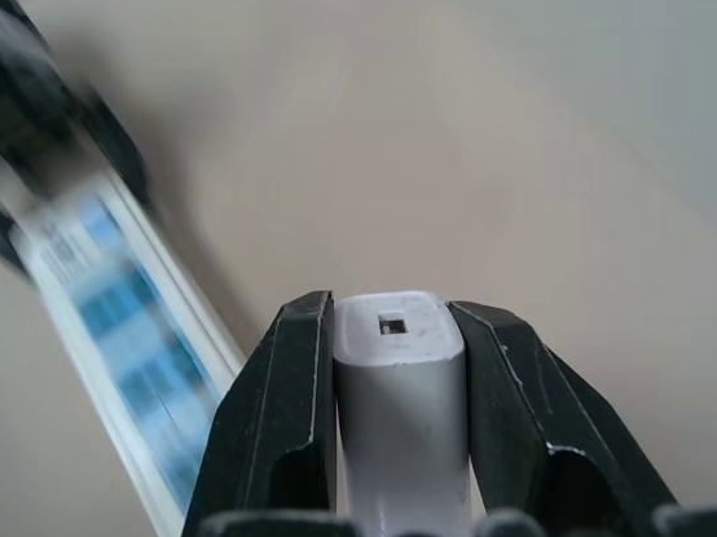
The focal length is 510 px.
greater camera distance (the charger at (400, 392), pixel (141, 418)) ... pixel (141, 418)
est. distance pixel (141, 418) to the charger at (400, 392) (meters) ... 0.156
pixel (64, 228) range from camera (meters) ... 0.239
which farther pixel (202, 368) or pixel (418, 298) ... pixel (202, 368)
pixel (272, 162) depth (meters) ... 0.278
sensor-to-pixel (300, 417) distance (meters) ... 0.062
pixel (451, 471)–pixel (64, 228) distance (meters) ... 0.223
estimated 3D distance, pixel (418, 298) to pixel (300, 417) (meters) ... 0.042
